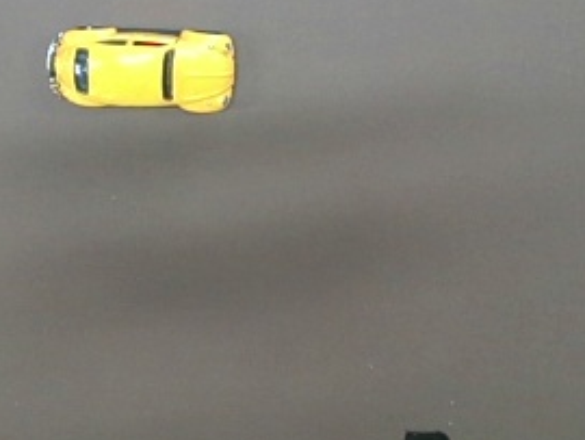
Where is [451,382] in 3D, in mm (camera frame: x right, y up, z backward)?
(103, -105, -578)

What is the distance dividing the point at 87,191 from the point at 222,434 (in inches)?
7.45

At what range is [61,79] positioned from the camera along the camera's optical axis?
1.546ft

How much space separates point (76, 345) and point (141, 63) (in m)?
0.200

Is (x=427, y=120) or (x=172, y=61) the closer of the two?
(x=172, y=61)

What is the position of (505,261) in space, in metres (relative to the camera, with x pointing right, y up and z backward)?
(0.134, -0.025, -0.553)

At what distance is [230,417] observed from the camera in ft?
1.884

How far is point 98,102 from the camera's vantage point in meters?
0.476

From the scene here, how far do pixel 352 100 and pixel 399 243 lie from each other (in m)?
0.098

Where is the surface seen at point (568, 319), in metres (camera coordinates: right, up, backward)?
(0.177, -0.063, -0.570)

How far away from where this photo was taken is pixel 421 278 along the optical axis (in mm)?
552

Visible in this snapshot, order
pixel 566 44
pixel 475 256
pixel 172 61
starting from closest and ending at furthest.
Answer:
pixel 172 61
pixel 566 44
pixel 475 256

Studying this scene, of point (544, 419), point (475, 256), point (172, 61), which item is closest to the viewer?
point (172, 61)

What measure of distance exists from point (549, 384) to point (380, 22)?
0.267m

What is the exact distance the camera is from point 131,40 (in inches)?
18.34

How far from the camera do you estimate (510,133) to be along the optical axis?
20.69 inches

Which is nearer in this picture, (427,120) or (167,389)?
(427,120)

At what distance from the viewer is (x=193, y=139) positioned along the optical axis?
511 mm

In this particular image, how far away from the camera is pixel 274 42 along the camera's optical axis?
0.495 metres

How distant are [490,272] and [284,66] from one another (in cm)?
18.8

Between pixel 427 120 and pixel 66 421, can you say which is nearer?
pixel 427 120

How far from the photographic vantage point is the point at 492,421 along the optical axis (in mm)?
590

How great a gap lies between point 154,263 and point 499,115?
0.762 ft
